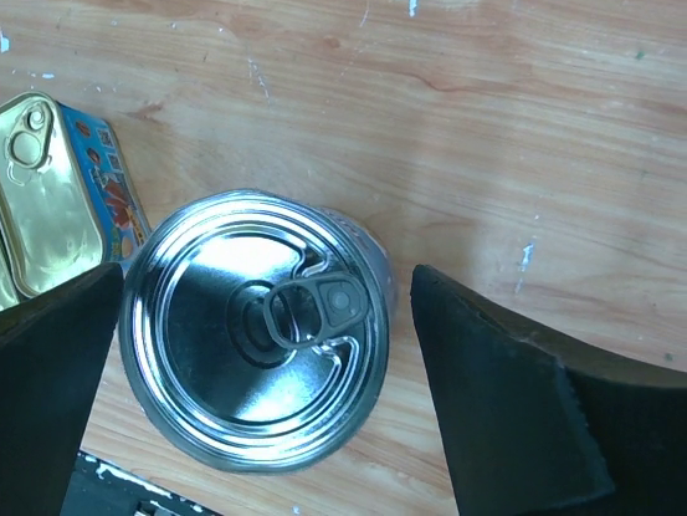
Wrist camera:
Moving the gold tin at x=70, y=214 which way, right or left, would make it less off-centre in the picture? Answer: right
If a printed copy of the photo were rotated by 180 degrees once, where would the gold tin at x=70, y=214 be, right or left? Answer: right
